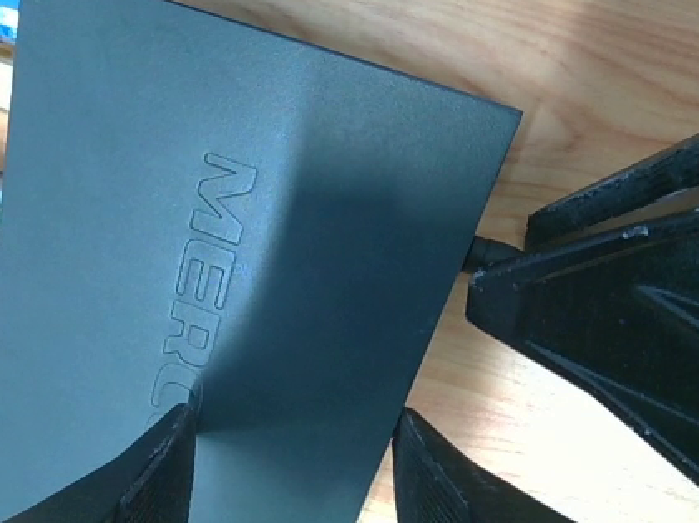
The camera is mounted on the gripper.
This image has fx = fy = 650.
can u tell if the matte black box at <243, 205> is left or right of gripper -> Left
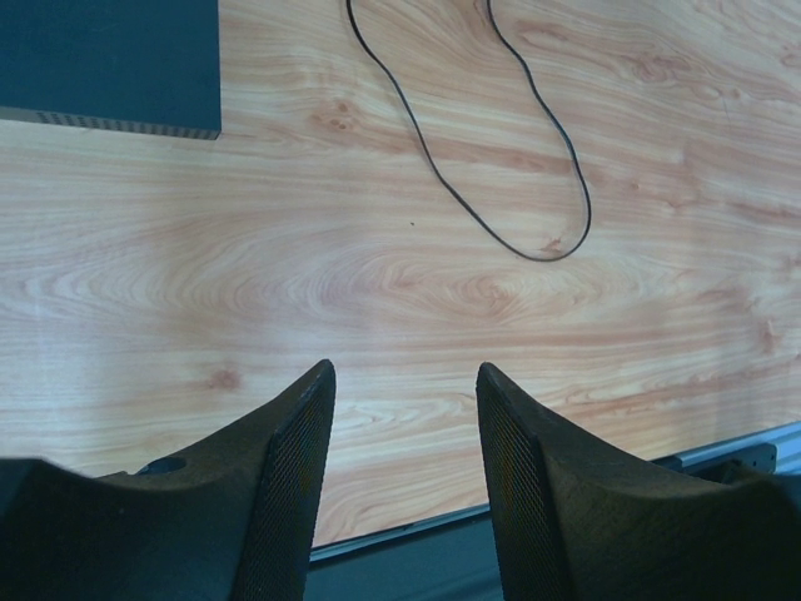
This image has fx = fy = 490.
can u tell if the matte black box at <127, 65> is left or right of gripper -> Left
